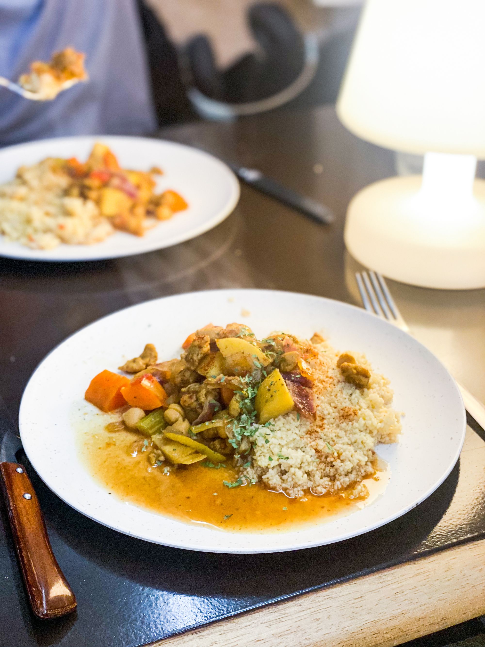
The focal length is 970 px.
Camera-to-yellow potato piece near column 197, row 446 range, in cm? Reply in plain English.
Roughly 55.1 cm.
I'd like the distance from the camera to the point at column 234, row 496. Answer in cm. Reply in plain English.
That's 52.7 cm.
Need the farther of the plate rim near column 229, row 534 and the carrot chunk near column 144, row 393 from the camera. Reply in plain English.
The carrot chunk, it's more distant.
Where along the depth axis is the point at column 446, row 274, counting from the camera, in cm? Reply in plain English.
Estimated at 71.2 cm.
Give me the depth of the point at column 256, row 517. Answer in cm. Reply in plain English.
Close to 51.2 cm.
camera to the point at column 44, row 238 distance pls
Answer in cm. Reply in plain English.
Its depth is about 76.5 cm.
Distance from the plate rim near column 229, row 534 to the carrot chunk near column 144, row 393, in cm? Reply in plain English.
About 11.4 cm.
